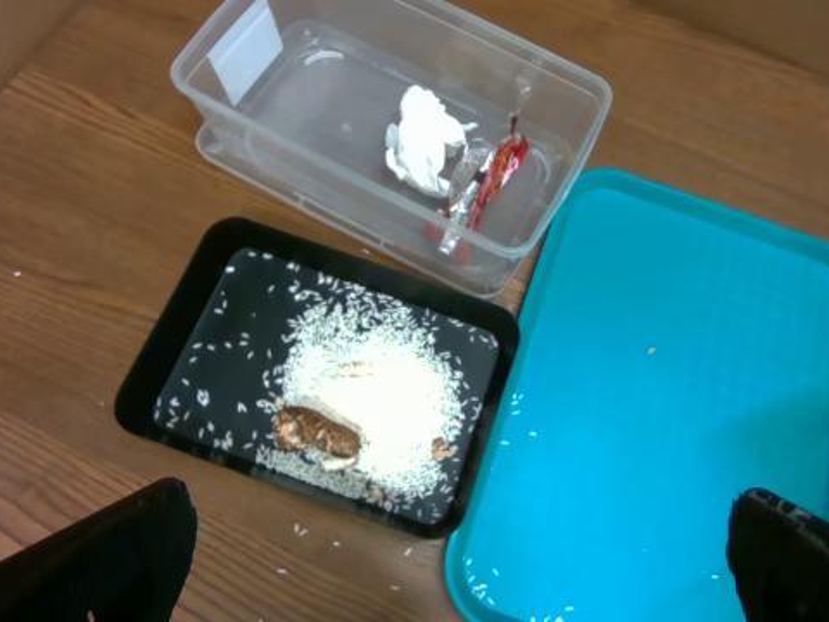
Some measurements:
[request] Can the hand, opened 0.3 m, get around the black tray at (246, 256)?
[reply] yes
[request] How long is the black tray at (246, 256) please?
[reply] roughly 0.28 m
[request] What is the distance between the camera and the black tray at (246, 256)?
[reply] roughly 0.48 m
